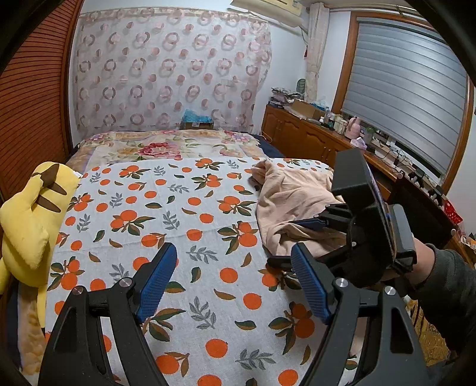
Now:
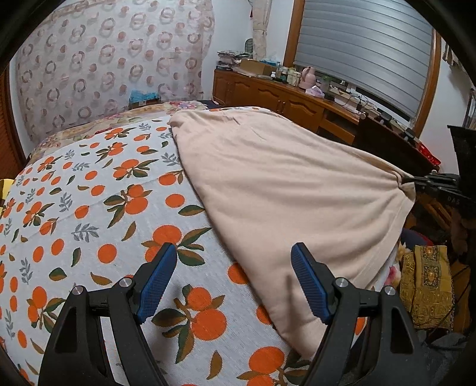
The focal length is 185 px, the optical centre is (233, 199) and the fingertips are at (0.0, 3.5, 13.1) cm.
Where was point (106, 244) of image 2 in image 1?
[227, 268]
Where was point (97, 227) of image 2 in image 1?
[215, 252]
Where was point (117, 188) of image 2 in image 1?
[225, 220]
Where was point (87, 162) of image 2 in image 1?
[185, 186]
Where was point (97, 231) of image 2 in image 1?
[216, 255]
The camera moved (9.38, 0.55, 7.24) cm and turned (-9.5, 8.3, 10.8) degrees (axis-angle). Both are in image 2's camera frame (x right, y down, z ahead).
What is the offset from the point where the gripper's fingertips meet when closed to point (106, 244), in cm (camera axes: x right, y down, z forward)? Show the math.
Same point in image 1: (227, 268)
Lens distortion: too large to triangulate
Depth by eye ≈ 14.0 cm
Right of the camera ≈ -11.9 cm
Down from the camera ≈ 4.2 cm
From the fingertips = (right, down, depth) − fingertips = (-11.9, 4.2, 14.0) − (0.0, 3.5, 13.1) = (-11.9, 0.7, 0.9) cm
Between the fingers? no
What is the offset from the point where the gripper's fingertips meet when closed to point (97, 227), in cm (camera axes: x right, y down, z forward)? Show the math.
Same point in image 1: (215, 252)
Lens distortion: too large to triangulate
Depth by eye ≈ 14.9 cm
Right of the camera ≈ -14.0 cm
Down from the camera ≈ 2.9 cm
From the fingertips = (right, down, depth) − fingertips = (-14.0, 2.9, 14.9) − (0.0, 3.5, 13.1) = (-14.0, -0.6, 1.8) cm
Between the fingers? no
